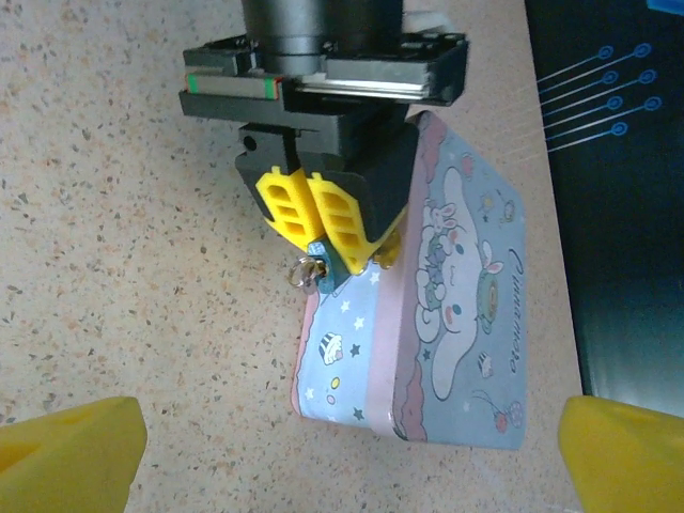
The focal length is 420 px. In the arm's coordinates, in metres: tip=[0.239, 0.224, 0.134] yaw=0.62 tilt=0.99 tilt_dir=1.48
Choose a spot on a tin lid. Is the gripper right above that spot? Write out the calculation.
Tin lid: pixel (459, 353)
Going straight down, the gripper lands at: (145, 389)
Error right in the picture ≈ 0.131 m
Error up in the picture ≈ 0.016 m
Picture right, in the arm's axes = (cos(yaw), sin(yaw)) = (cos(0.62), sin(0.62)) = (0.814, 0.581)
Picture up, in the arm's axes = (-sin(yaw), cos(yaw)) = (-0.581, 0.814)
Move = error right * picture right + error up * picture up = 0.131 * (0.814, 0.581) + 0.016 * (-0.581, 0.814) = (0.097, 0.089) m
Target = tip + move = (0.239, 0.224) + (0.097, 0.089) = (0.336, 0.313) m
Length of the move = sqrt(0.097^2 + 0.089^2) = 0.132 m
Lined up (within 0.02 m)? 0.132 >= 0.02, so no
